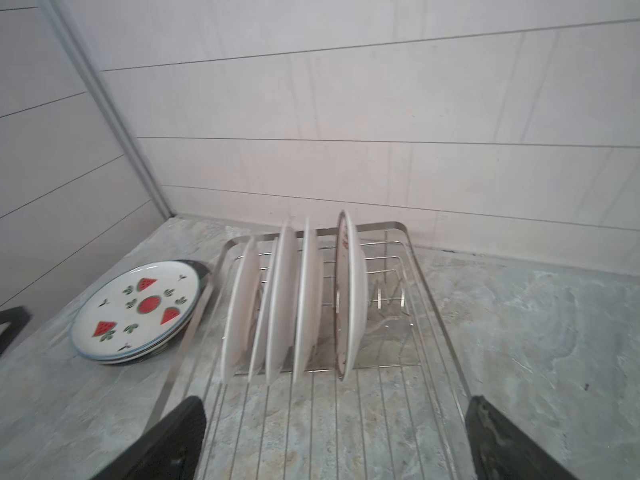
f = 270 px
Operator: what sideways move puts the gripper in line with the dish rack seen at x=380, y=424, in inches? Leave out the unit. Use signs: + is right.
Robot: 2.8
Operator: How much reach is still needed along the approach axis to get level with the dish rack, in inches? Leave out the unit.
Robot: 6.1
